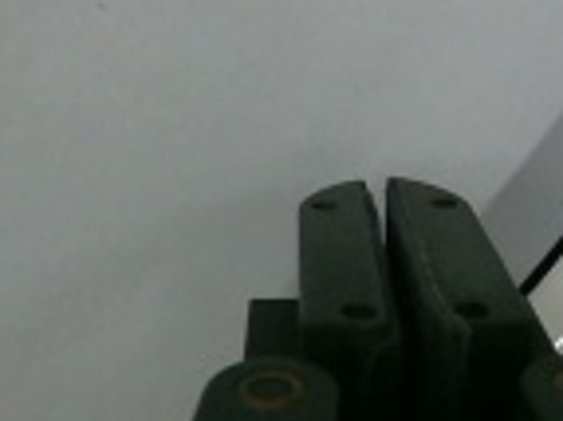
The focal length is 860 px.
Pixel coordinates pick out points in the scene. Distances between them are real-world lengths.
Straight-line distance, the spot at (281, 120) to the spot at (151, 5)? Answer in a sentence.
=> Between the spot at (281, 120) and the spot at (151, 5), the distance is 2.3 centimeters.
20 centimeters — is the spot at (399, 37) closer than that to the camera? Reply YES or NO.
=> YES
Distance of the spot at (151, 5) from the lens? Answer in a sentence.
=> The distance from the camera to the spot at (151, 5) is 11.4 centimeters.
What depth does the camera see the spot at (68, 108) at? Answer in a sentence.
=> The camera is separated from the spot at (68, 108) by 11.4 centimeters.
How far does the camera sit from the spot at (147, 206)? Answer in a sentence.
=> The spot at (147, 206) lies at roughly 11.5 centimeters from the camera.
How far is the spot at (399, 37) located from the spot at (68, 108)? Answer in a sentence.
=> Going straight from the spot at (399, 37) to the spot at (68, 108) covers 4.5 centimeters.
